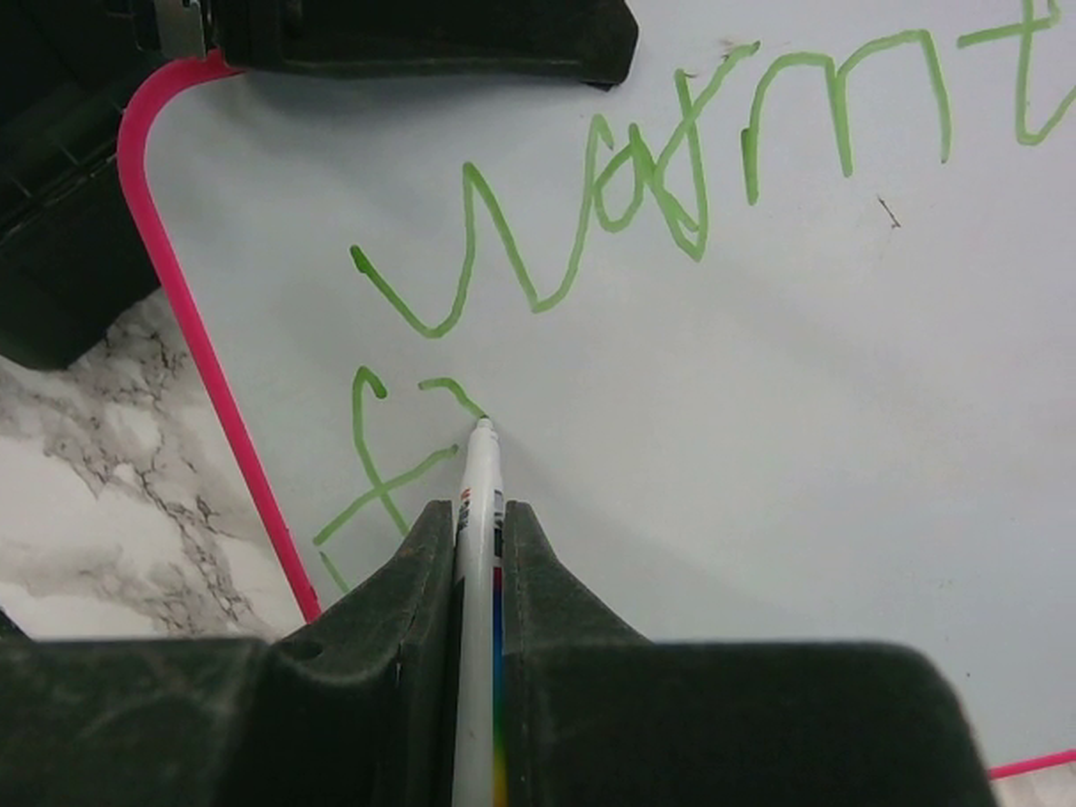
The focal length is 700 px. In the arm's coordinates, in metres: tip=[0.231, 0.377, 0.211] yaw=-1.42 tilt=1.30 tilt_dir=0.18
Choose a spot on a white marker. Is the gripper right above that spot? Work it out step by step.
White marker: pixel (483, 504)
Where the gripper would land: (485, 521)
Error right in the picture ≈ 0.001 m
Error up in the picture ≈ 0.000 m
Picture right, in the arm's axes = (cos(yaw), sin(yaw)) = (cos(-1.42), sin(-1.42)) = (0.150, -0.989)
Picture up, in the arm's axes = (-sin(yaw), cos(yaw)) = (0.989, 0.150)
Move = error right × picture right + error up × picture up = 0.001 × (0.150, -0.989) + 0.000 × (0.989, 0.150) = (0.000, -0.001) m
New position = tip + move = (0.231, 0.377) + (0.000, -0.001) = (0.231, 0.376) m
Distance to move = √(0.000² + (-0.001)²) = 0.001 m
Lined up (within 0.02 m)? 0.001 < 0.02, so yes
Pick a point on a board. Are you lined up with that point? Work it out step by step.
Board: pixel (747, 293)
Where the gripper would land: (485, 521)
Error right in the picture ≈ 0.066 m
Error up in the picture ≈ 0.062 m
Picture right, in the arm's axes = (cos(yaw), sin(yaw)) = (cos(-1.42), sin(-1.42)) = (0.150, -0.989)
Picture up, in the arm's axes = (-sin(yaw), cos(yaw)) = (0.989, 0.150)
Move = error right × picture right + error up × picture up = 0.066 × (0.150, -0.989) + 0.062 × (0.989, 0.150) = (0.071, -0.056) m
New position = tip + move = (0.231, 0.377) + (0.071, -0.056) = (0.302, 0.321) m
Distance to move = √(0.071² + (-0.056)²) = 0.090 m
Lined up (within 0.02 m)? 0.090 ≥ 0.02, so no
